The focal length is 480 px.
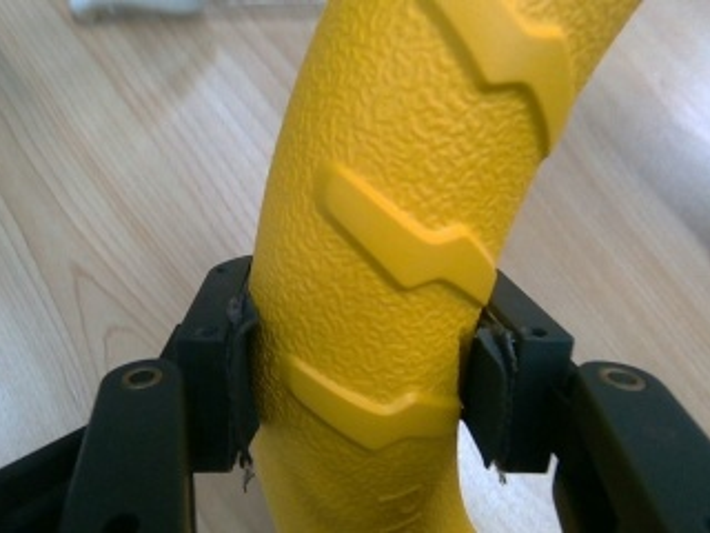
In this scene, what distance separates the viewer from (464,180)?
0.063 meters

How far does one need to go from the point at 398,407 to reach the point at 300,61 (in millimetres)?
199

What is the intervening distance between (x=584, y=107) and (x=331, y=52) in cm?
21.7

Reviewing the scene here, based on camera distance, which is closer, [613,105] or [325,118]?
[325,118]

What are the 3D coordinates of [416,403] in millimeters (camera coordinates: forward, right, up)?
(71, 9, -20)

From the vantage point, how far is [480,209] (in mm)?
65

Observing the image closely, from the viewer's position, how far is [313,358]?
0.070m

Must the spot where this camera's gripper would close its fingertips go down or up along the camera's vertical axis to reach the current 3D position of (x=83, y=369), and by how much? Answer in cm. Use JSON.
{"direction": "down", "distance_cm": 3.4}

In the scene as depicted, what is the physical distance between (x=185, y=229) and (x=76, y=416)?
0.278ft

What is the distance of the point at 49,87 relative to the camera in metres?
0.206

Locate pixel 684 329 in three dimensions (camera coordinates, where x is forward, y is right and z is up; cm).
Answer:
(22.1, 14.1, -2.7)

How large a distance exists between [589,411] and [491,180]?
3.3 cm

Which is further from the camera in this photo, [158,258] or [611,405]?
[158,258]

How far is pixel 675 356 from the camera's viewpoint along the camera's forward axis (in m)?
0.217

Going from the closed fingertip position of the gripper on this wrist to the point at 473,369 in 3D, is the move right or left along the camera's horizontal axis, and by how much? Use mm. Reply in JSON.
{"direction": "right", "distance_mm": 20}

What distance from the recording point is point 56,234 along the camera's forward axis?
0.191 metres

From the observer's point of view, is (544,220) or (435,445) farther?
(544,220)

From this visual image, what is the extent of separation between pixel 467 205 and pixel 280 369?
3.6 centimetres

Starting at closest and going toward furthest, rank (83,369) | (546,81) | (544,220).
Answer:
(546,81)
(83,369)
(544,220)

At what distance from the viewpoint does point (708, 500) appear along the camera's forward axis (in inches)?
2.00

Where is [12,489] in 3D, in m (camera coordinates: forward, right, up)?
(0.056, -0.042, -0.028)

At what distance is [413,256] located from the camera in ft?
0.210

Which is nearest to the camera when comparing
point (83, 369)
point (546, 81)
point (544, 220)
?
point (546, 81)

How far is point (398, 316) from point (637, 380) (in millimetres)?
34

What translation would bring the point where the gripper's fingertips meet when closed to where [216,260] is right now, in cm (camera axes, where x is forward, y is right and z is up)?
(8.6, -5.6, 0.9)

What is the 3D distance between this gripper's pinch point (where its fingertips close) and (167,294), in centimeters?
11.0

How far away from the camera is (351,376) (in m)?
0.070
